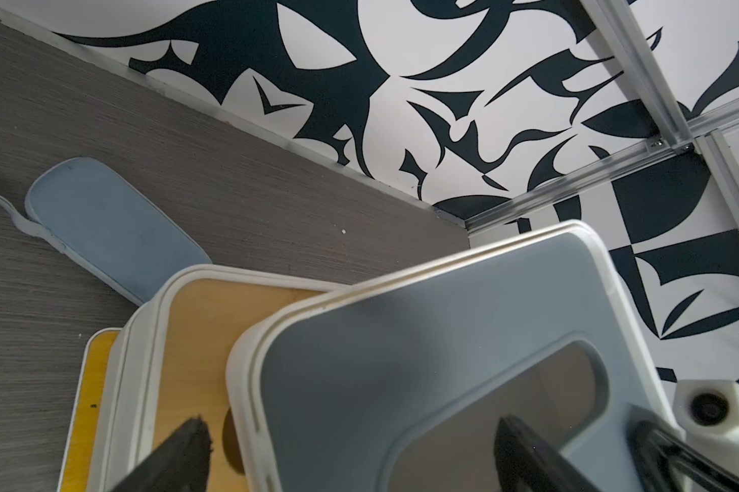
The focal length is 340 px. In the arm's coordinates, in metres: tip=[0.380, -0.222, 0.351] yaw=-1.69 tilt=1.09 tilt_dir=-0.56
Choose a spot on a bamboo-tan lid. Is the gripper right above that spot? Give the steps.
Bamboo-tan lid: at (194, 355)
Going straight down, the gripper lands at: (128, 430)
Error right in the picture ≈ -0.028 m (measured parallel to the ground, though from here the point appears right of the landing spot)
Error up in the picture ≈ 0.027 m
Picture right, in the arm's axes = (cos(yaw), sin(yaw)) = (cos(-1.69), sin(-1.69)) = (-0.119, -0.993)
Picture up, in the arm's axes = (-sin(yaw), cos(yaw)) = (0.993, -0.119)
Move = error right × picture right + error up × picture up = -0.028 × (-0.119, -0.993) + 0.027 × (0.993, -0.119) = (0.030, 0.025) m
New position = tip + move = (0.380, -0.222) + (0.030, 0.025) = (0.410, -0.197) m
Length of the move = √(0.030² + 0.025²) = 0.039 m
Lined up (within 0.02 m)? 0.039 ≥ 0.02, so no
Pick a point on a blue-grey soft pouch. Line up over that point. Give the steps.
Blue-grey soft pouch: at (109, 229)
Going straight down, the gripper lands at: (128, 430)
Error right in the picture ≈ -0.064 m
Error up in the picture ≈ 0.166 m
Picture right, in the arm's axes = (cos(yaw), sin(yaw)) = (cos(-1.69), sin(-1.69)) = (-0.119, -0.993)
Picture up, in the arm's axes = (-sin(yaw), cos(yaw)) = (0.993, -0.119)
Move = error right × picture right + error up × picture up = -0.064 × (-0.119, -0.993) + 0.166 × (0.993, -0.119) = (0.172, 0.044) m
New position = tip + move = (0.380, -0.222) + (0.172, 0.044) = (0.552, -0.178) m
Length of the move = √(0.172² + 0.044²) = 0.178 m
Lined up to begin with (within 0.02 m)? 0.178 ≥ 0.02, so no
